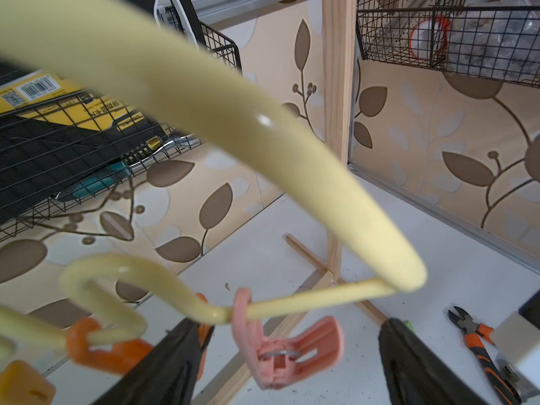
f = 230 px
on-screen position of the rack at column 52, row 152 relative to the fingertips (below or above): Above
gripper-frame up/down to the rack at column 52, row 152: 0.039 meters up
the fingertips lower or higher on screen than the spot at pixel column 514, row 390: Higher
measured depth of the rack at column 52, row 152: 0.181 meters
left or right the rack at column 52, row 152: Left
